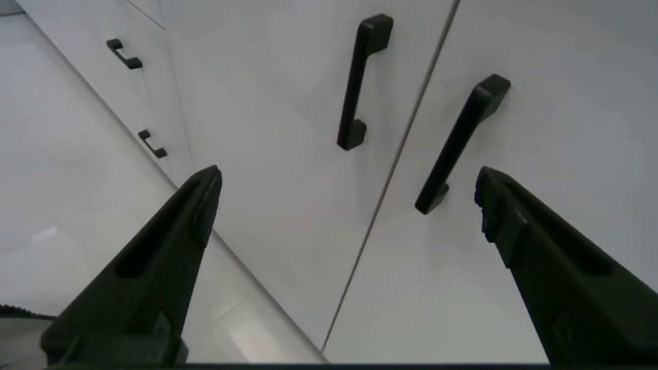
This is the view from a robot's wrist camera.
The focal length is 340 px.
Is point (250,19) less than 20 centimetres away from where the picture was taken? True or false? False.
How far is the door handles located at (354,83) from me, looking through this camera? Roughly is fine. Depth: 22 centimetres.
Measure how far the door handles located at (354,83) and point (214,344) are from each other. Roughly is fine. Looks like 66 centimetres.
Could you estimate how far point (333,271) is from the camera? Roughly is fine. About 41 centimetres from the camera.
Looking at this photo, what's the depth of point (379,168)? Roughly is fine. Close to 27 centimetres.
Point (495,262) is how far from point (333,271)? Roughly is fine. Around 22 centimetres.
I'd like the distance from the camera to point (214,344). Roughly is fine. Its depth is about 69 centimetres.
